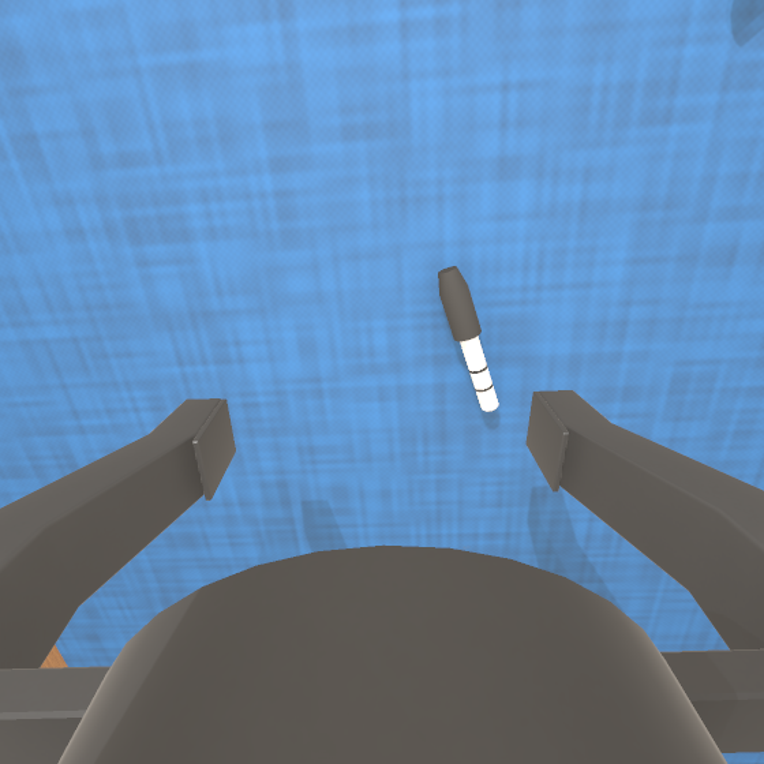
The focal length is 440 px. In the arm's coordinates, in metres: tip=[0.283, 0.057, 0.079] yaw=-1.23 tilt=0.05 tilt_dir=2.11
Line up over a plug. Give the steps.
Plug: pixel (467, 332)
Spot straight below the gripper: (385, 364)
Gap right in the picture ≈ 0.028 m
Gap up in the picture ≈ 0.016 m
Picture right, in the arm's axes = (cos(yaw), sin(yaw)) = (cos(-1.23), sin(-1.23)) = (0.334, -0.942)
Picture up, in the arm's axes = (-sin(yaw), cos(yaw)) = (0.942, 0.334)
Move = gap right × picture right + gap up × picture up = 0.028 × (0.334, -0.942) + 0.016 × (0.942, 0.334) = (0.024, -0.021) m
New position = tip + move = (0.283, 0.057) + (0.024, -0.021) = (0.307, 0.036) m
Distance to move = √(0.024² + (-0.021)²) = 0.032 m
Lined up before the move (within 0.02 m)? 0.032 ≥ 0.02, so no
